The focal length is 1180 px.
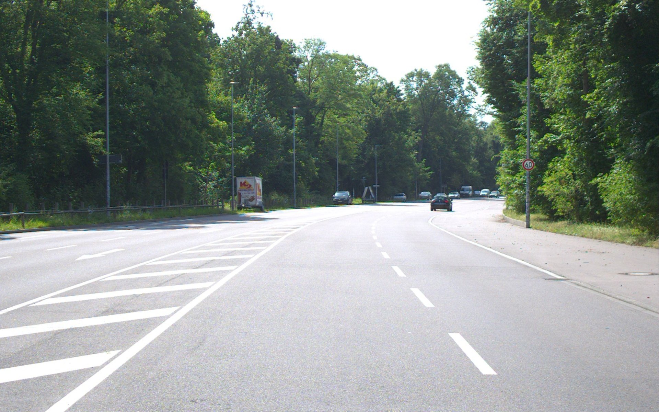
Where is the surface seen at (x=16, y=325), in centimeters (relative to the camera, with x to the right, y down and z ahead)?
(-337, 134, 1275)

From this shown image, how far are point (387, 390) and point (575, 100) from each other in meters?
48.4

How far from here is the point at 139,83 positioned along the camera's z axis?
68853 mm

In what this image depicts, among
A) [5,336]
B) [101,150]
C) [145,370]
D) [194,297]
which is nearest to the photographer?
[145,370]

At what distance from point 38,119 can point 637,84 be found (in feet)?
113

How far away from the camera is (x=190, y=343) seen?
11659mm

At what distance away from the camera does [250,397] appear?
8.73 metres

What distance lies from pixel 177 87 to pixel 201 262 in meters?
44.9

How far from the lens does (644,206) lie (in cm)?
3703

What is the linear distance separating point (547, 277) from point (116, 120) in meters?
46.5

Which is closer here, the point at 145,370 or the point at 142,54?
the point at 145,370

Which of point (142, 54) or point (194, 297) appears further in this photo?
point (142, 54)

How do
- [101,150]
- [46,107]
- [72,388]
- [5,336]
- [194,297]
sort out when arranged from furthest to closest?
[101,150] → [46,107] → [194,297] → [5,336] → [72,388]

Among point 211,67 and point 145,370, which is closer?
point 145,370

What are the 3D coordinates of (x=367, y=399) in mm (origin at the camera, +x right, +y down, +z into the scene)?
(301, 1460, 8752)

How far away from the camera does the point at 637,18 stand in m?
36.5

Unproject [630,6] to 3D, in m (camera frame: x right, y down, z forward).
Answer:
(8.90, -5.71, 34.57)

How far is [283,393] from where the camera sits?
8.85 m

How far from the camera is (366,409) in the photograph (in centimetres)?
832

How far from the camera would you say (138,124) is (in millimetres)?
68767

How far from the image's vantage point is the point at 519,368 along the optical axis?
1037cm

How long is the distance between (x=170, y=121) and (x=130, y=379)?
2459 inches

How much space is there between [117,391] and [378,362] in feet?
9.13
